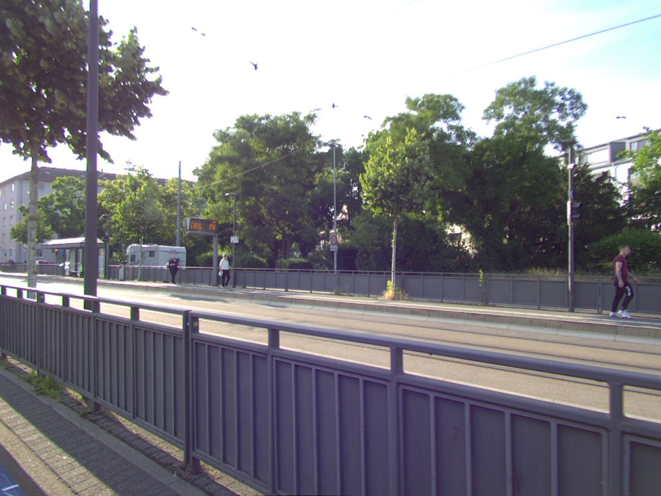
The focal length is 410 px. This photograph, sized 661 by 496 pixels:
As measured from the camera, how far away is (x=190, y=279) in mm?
22769

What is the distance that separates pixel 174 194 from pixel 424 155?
119ft

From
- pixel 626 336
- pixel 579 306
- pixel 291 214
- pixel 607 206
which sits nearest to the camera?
pixel 626 336

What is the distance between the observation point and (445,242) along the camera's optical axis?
31223 millimetres

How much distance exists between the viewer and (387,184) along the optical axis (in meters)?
13.9

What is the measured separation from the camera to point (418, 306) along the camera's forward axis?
12173 mm

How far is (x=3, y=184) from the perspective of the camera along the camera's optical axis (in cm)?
7207

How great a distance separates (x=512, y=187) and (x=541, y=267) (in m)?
5.47

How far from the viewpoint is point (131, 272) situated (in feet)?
87.8

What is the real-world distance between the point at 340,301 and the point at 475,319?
439cm

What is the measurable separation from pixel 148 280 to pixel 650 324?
24.6 metres

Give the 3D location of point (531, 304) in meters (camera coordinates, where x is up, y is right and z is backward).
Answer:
(-1.56, 5.74, -12.26)

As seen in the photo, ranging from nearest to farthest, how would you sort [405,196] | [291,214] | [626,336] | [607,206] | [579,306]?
[626,336], [579,306], [405,196], [607,206], [291,214]

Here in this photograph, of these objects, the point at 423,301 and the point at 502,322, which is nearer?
the point at 502,322

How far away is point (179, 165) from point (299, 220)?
16.7 m

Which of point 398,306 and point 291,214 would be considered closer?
point 398,306

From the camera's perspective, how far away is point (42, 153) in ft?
20.0

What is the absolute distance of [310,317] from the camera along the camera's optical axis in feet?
39.0

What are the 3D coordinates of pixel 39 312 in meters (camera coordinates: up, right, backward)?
(-1.53, -7.14, -9.66)

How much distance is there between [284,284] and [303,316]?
20.2ft

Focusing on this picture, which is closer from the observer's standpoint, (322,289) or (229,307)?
(229,307)

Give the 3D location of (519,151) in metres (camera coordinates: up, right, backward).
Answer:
(5.09, 10.22, -23.16)

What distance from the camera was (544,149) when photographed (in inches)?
839
